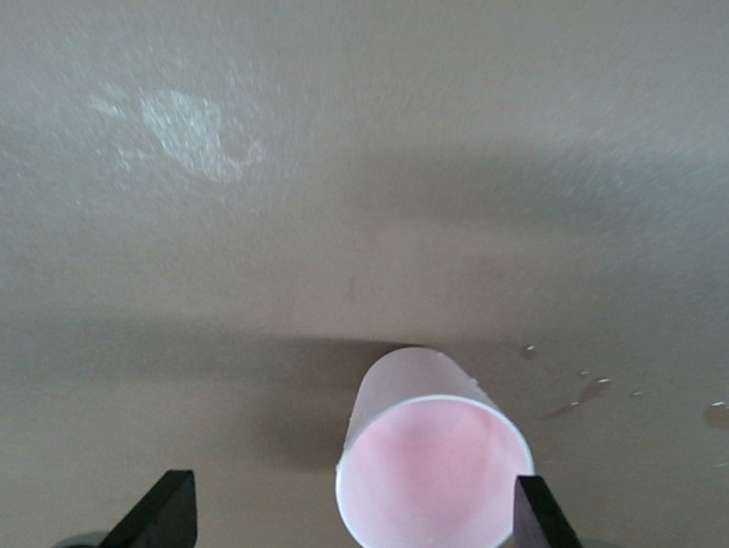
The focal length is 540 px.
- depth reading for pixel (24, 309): 11 in.
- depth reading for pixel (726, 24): 10 in.
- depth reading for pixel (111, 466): 11 in.
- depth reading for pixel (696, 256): 11 in.
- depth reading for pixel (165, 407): 11 in.
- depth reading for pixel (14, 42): 10 in.
